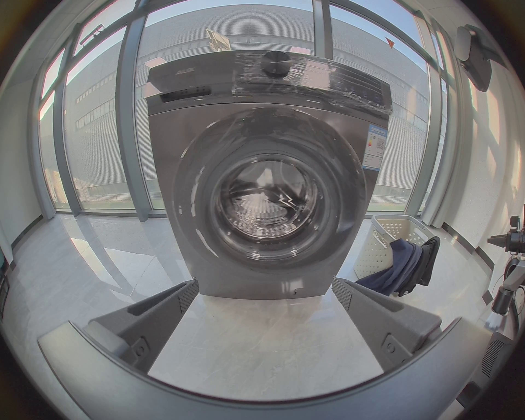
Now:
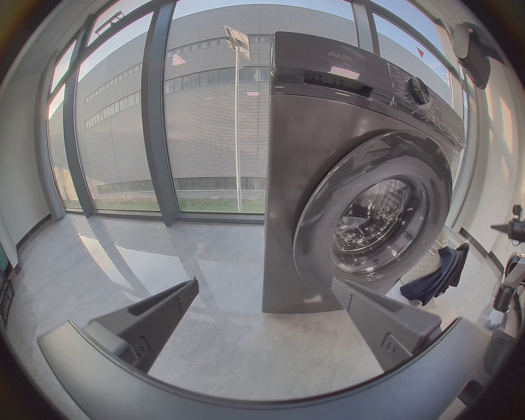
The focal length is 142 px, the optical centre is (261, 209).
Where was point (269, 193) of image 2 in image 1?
[160, 183]
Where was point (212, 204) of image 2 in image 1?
hidden
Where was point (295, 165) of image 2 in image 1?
[169, 161]
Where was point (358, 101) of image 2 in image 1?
[204, 101]
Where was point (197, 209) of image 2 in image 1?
hidden
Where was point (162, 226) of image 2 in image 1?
[137, 222]
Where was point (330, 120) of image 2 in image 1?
[184, 123]
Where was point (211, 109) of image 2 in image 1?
hidden
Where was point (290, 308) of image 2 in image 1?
[221, 292]
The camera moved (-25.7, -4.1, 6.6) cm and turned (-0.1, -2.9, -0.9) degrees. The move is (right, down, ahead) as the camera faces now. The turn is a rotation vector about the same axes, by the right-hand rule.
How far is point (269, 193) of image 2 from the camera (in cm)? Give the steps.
In image 1: (160, 183)
Lens distortion: too large to triangulate
Estimated depth ≈ 26.3 cm
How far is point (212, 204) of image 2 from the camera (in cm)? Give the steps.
In image 1: hidden, so can't triangulate
Estimated depth ≈ 112.9 cm
